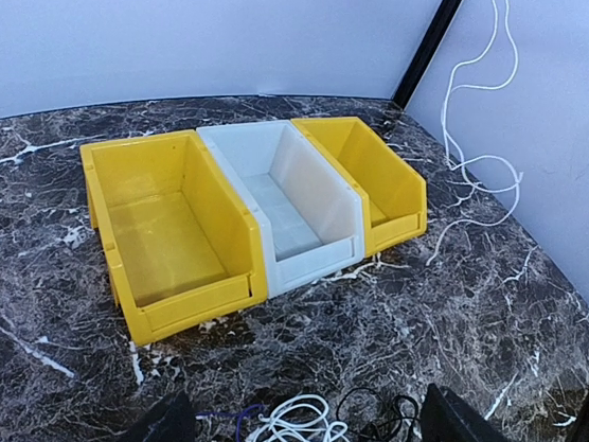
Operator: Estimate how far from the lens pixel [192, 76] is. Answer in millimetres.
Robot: 558mm
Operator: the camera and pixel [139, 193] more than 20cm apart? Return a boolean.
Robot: True
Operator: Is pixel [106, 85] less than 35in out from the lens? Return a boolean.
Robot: True
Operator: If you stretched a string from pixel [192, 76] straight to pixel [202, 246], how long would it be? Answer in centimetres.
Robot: 34cm
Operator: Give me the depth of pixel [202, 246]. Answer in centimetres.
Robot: 35cm
